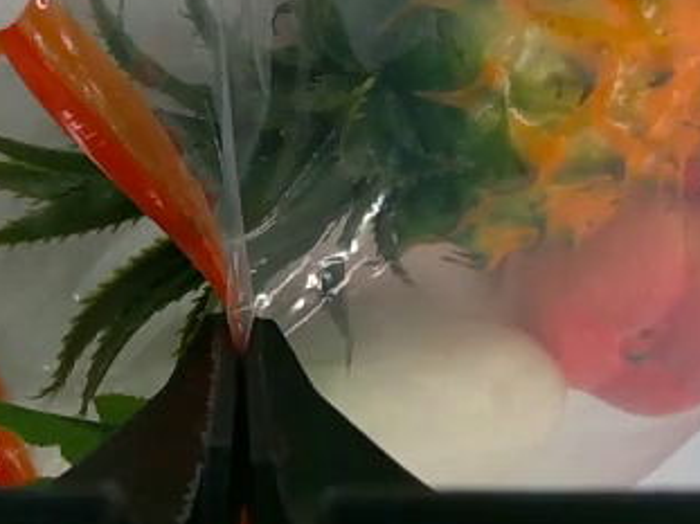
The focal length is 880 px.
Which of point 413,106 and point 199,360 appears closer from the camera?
point 199,360

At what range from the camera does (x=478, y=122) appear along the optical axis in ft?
0.61

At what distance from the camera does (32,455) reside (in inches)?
8.10

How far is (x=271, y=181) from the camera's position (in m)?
0.18

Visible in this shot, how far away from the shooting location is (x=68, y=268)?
21.2 cm

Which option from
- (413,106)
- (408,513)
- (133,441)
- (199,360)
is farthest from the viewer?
(413,106)

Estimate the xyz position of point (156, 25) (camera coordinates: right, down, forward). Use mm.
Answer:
(-48, -59, 214)

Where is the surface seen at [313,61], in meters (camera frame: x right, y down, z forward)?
(-0.008, -0.043, 0.187)

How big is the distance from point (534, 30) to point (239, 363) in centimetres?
10.3

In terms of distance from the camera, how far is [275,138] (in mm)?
185

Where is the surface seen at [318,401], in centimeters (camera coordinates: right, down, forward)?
(-0.4, 1.7, 10.8)

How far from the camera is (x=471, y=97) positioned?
0.18 meters

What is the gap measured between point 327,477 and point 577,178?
137mm

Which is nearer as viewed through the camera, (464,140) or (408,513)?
(408,513)

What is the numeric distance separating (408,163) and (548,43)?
38 mm

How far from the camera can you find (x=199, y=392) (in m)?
0.11

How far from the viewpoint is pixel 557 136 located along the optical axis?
7.61 inches

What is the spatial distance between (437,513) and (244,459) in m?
0.06

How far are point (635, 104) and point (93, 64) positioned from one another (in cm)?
12.4

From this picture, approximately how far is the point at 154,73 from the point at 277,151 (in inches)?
1.80

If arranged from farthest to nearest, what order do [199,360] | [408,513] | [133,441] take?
[199,360]
[133,441]
[408,513]

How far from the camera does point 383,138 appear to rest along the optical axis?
0.18 meters

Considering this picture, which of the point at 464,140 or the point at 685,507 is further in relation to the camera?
the point at 464,140
